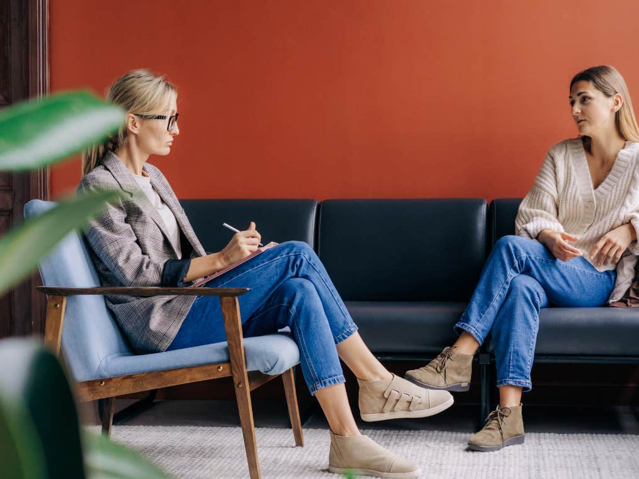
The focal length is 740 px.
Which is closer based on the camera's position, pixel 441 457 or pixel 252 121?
pixel 441 457

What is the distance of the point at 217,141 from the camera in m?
3.60

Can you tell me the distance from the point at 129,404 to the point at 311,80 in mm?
1705

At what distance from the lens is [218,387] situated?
11.5 ft

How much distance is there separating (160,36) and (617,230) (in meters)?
2.31

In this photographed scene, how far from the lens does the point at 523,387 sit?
254cm

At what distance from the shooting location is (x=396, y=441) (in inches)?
101

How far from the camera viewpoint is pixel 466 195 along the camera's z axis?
338 centimetres

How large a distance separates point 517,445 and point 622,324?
0.55 meters

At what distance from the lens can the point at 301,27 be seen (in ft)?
11.5

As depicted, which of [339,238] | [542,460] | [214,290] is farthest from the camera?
[339,238]

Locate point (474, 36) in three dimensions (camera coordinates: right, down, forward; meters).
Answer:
(0.71, -0.93, 3.35)

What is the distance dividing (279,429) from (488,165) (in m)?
1.50

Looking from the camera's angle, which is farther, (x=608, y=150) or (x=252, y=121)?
(x=252, y=121)

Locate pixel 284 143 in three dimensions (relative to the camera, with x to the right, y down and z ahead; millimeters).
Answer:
(-168, -457, 3540)

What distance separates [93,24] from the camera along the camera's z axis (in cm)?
371

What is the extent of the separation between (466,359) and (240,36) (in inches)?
76.3

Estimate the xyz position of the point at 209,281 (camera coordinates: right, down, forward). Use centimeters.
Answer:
(-33, 13, 226)

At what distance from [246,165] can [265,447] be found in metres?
1.50

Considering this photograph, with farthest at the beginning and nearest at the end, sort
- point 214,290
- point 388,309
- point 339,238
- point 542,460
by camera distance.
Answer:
point 339,238, point 388,309, point 542,460, point 214,290

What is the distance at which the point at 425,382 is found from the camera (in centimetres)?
252

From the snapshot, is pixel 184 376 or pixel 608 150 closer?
pixel 184 376

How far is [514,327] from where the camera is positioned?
8.29 ft
